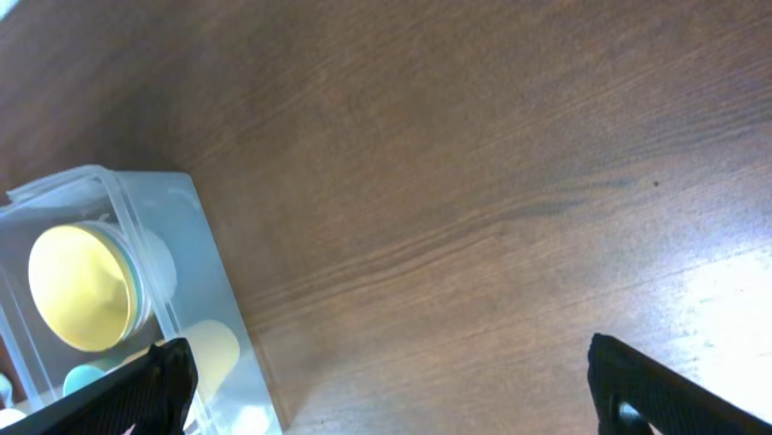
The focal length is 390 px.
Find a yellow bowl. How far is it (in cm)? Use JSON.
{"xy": [81, 278], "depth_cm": 35.6}
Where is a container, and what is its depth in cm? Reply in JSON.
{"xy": [140, 204], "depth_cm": 30.9}
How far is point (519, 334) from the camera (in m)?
0.321
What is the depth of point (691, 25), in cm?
25.6
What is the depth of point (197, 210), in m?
0.378
